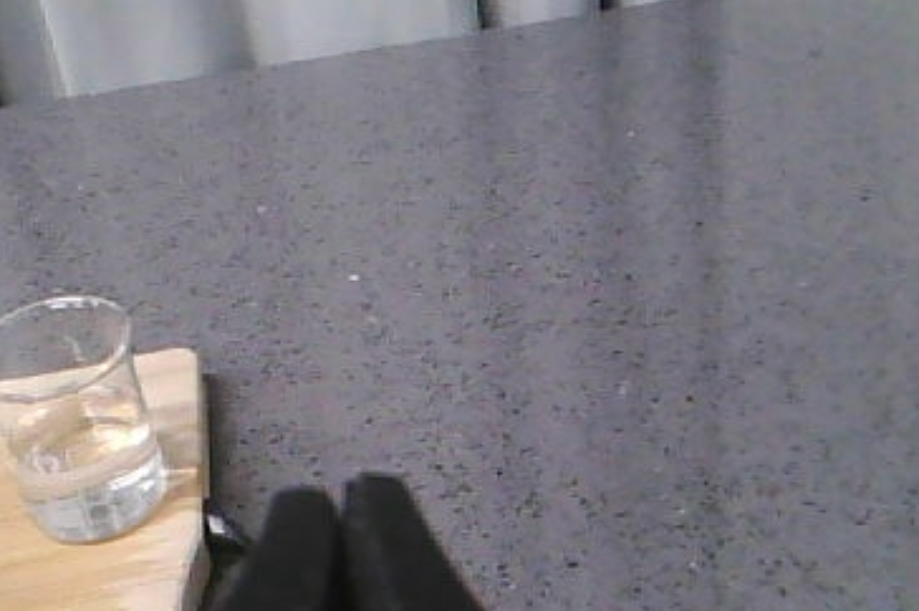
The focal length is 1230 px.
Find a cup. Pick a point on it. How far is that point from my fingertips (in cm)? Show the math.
Where the fingertips would meet: pixel (357, 572), depth ≈ 11.7 cm
Cup: pixel (51, 364), depth ≈ 37.2 cm
Ahead = object depth − fingertip depth = 37.2 − 11.7 = 25.5 cm
Right of the fingertips ≈ -9.1 cm
Down from the fingertips ≈ 0.7 cm
Straight-line distance = √(ahead² + right² + down²) = √(25.5² + (-9.1)² + 0.7²) = 27.1 cm
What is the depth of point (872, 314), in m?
0.446
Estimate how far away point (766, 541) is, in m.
0.363
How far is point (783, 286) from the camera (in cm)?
46.8
